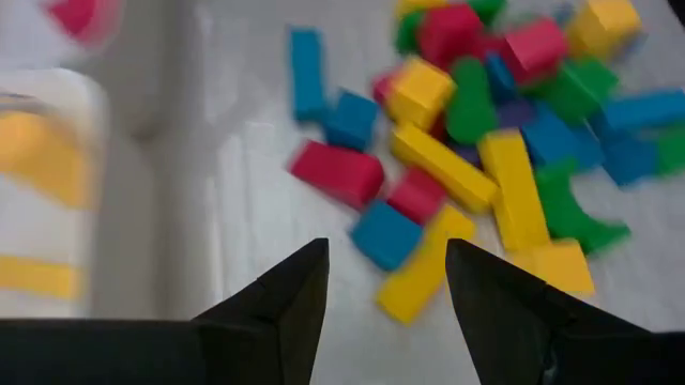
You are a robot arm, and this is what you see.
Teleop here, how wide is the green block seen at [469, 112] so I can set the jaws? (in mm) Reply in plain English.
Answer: I'd estimate 27 millimeters.
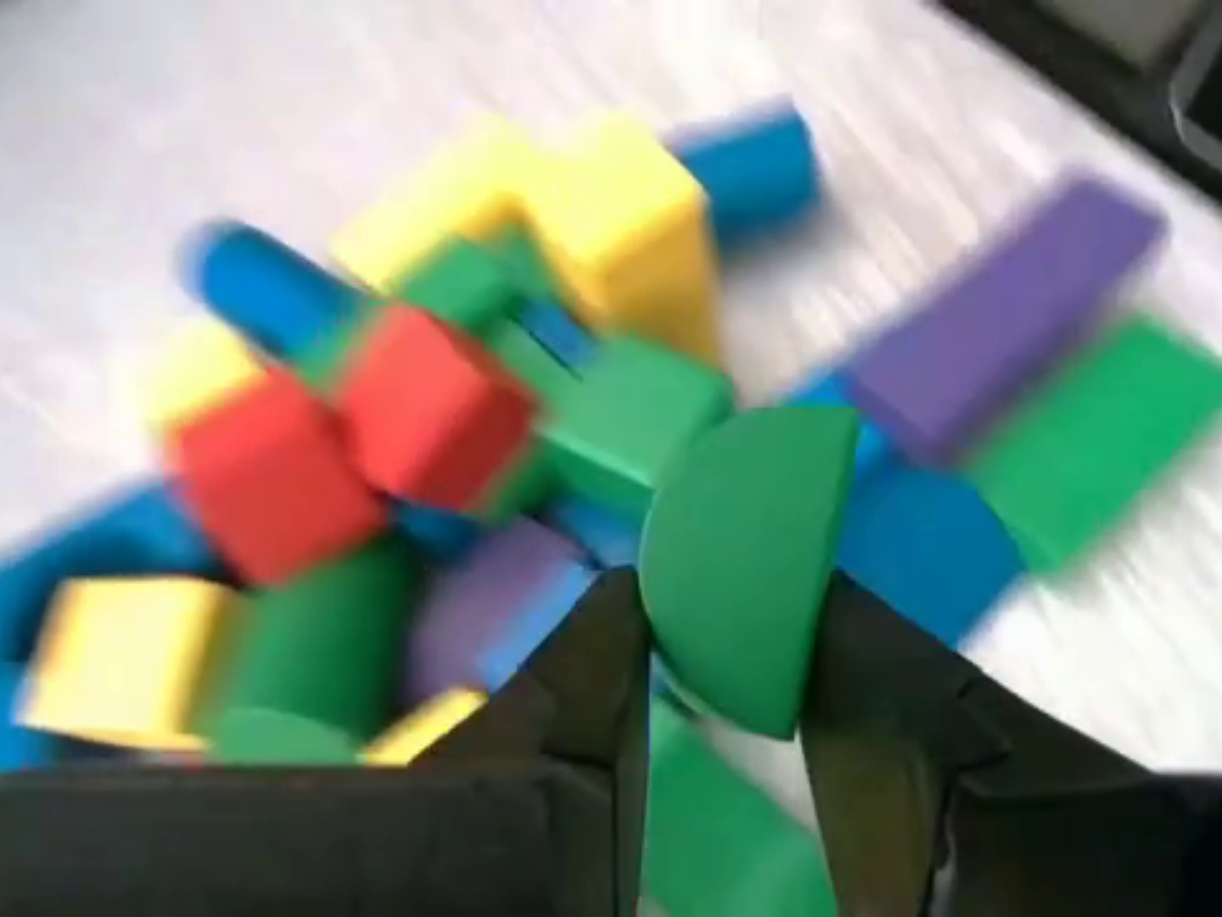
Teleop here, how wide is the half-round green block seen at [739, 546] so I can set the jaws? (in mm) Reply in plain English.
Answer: I'd estimate 22 millimeters.
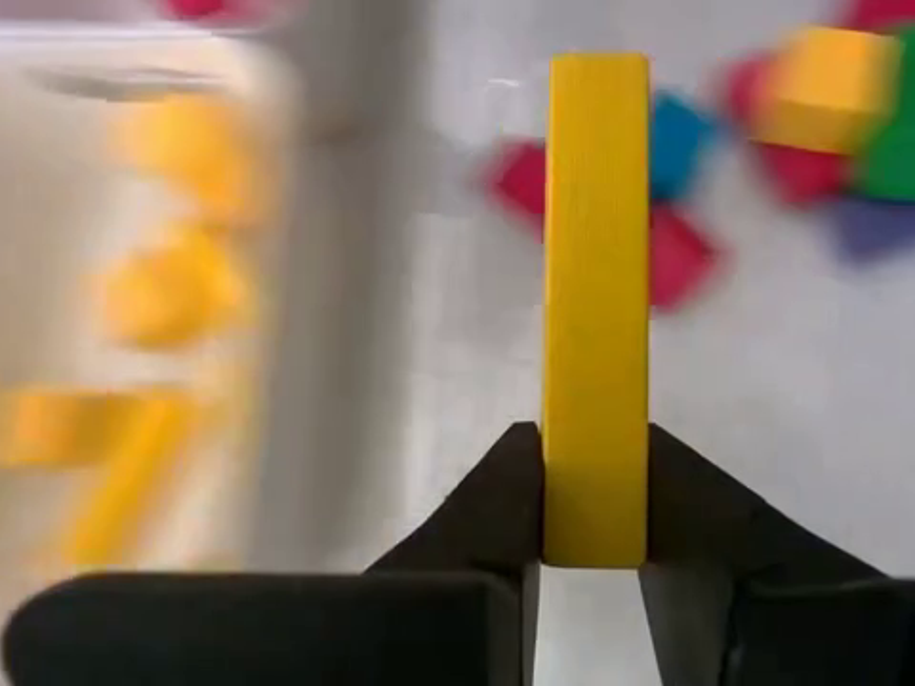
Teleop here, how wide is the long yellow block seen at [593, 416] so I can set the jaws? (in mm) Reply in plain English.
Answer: I'd estimate 14 millimeters.
